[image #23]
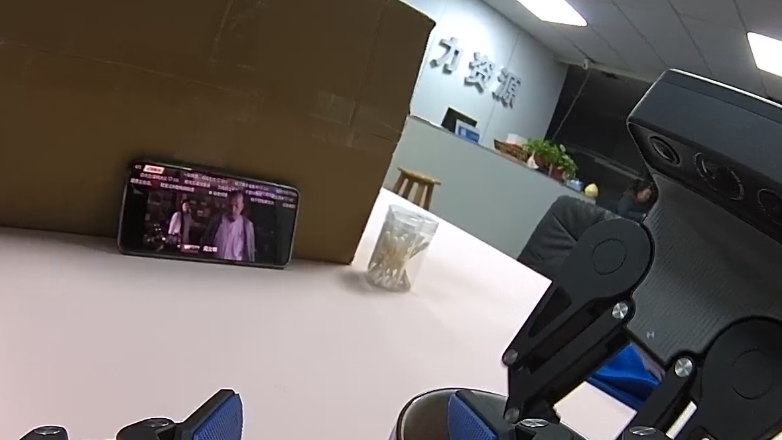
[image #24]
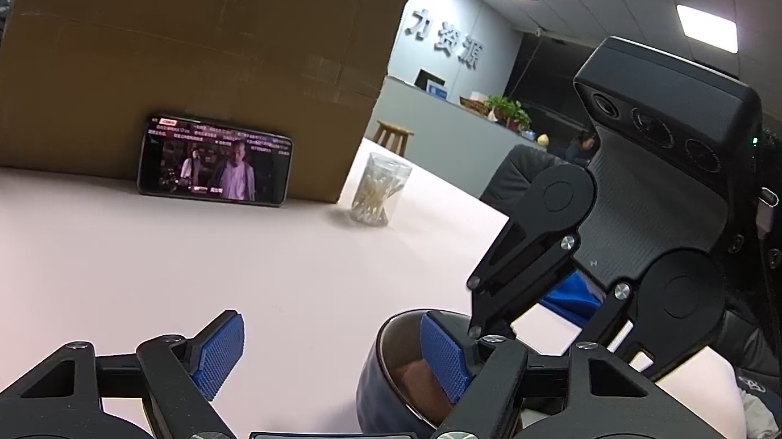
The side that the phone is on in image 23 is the left.
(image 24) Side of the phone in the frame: left.
